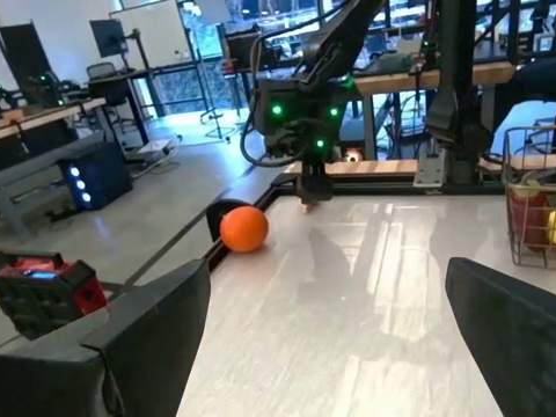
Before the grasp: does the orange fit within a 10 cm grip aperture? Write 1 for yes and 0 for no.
1
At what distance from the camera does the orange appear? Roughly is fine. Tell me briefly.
That's 58 cm.
